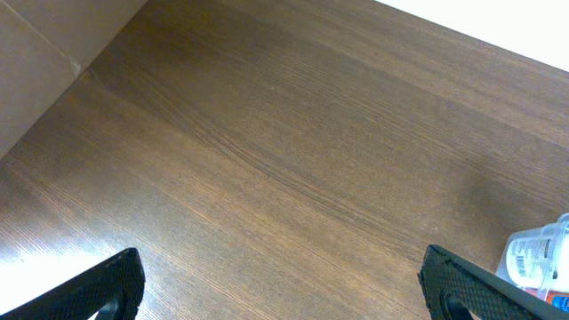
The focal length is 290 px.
Input: Measure how far the container near (534, 262) is from the gripper's fingertips. Report lengths in mm. A rough figure will do.
Output: approx. 401mm
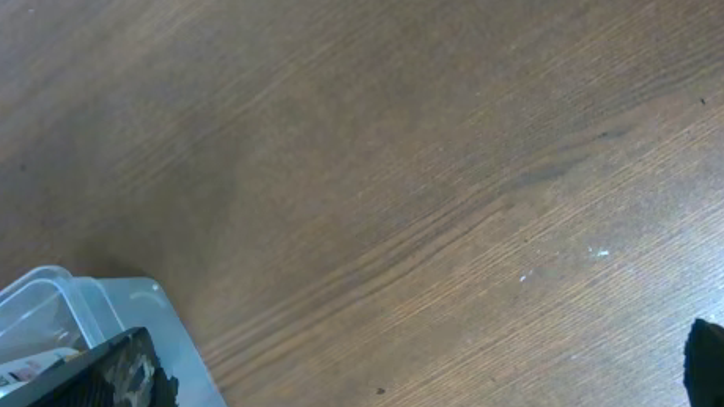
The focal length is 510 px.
Input: Measure how far the container near (57, 308) is from the gripper's fingertips. Report lengths in mm. A rough figure will do.
Output: approx. 325mm
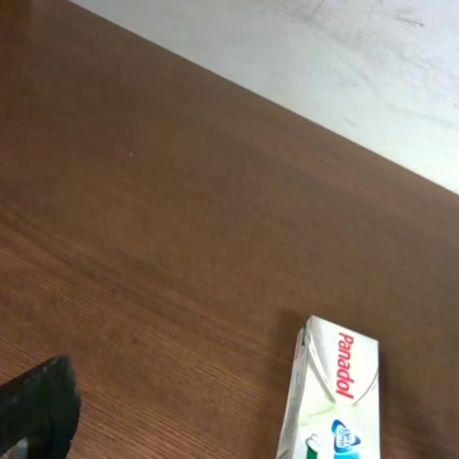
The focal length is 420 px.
Input: Measure how far the box near (329, 429) is from the gripper's fingertips. Report lengths in mm. A rough figure will do.
Output: approx. 149mm
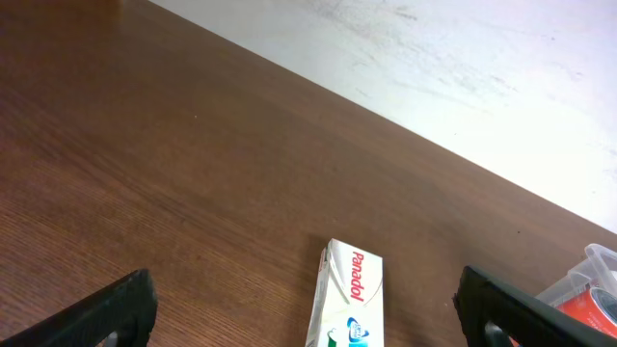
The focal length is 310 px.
Input: Measure how far the box near (348, 304) is from the gripper's fingertips. Report lengths in mm. A rough figure will do.
Output: approx. 158mm
